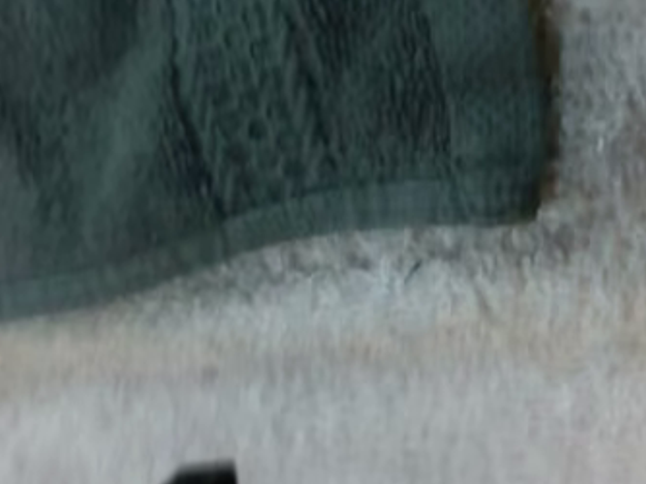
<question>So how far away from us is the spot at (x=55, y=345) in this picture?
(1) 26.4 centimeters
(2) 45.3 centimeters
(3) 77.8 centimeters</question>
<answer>1</answer>
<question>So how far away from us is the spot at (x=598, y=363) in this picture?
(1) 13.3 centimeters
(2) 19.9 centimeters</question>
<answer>2</answer>
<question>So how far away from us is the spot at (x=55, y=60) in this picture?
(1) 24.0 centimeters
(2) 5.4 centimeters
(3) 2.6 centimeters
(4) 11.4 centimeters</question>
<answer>1</answer>
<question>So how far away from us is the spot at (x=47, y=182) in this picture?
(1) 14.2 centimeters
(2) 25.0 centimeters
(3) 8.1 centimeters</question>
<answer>2</answer>
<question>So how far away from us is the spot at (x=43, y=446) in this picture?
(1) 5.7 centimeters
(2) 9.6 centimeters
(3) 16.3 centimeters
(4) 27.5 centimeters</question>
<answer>4</answer>
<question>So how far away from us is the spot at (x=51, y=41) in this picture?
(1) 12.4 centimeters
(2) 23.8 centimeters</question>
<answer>2</answer>
